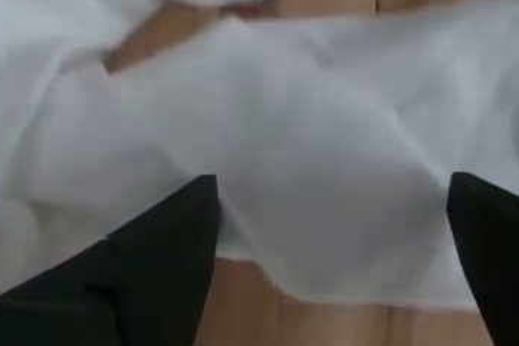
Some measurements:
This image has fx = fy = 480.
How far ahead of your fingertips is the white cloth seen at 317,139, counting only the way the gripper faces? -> About 0.4in.
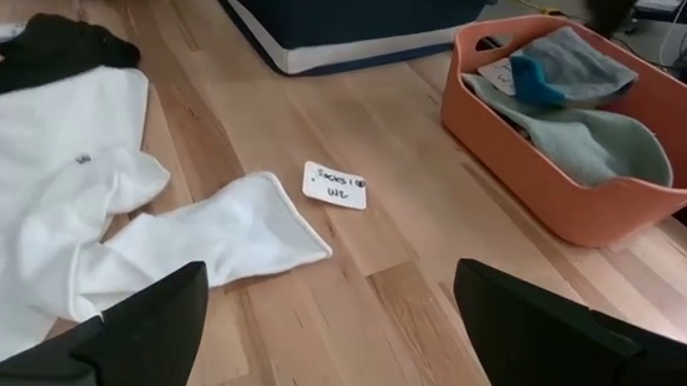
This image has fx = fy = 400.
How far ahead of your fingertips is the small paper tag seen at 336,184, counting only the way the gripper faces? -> About 7.9in.
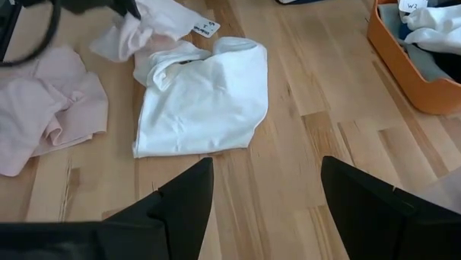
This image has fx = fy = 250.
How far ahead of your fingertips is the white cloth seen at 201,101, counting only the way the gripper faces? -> About 8.6in.
